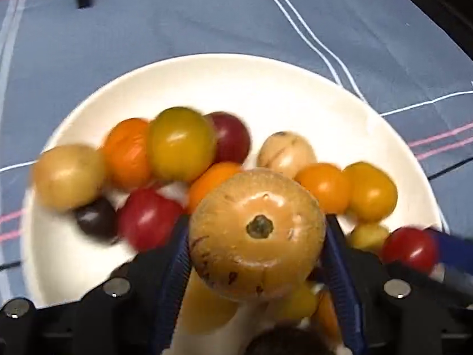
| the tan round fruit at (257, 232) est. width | 41 millimeters |
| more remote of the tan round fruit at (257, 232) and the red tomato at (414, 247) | the red tomato |
